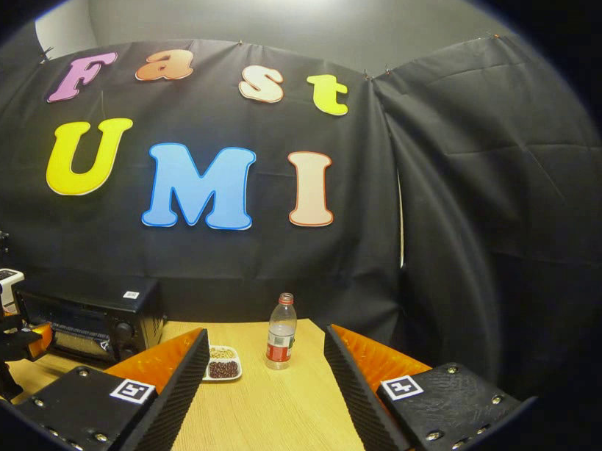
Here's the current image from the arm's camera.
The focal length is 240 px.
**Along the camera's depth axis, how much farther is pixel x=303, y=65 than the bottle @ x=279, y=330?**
0.41 m farther.

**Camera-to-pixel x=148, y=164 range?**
Approximately 0.57 m.

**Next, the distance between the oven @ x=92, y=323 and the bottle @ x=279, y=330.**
Approximately 0.37 m.

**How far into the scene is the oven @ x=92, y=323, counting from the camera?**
Around 0.27 m.

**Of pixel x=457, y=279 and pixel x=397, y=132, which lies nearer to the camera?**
Pixel x=457, y=279 sits closer.

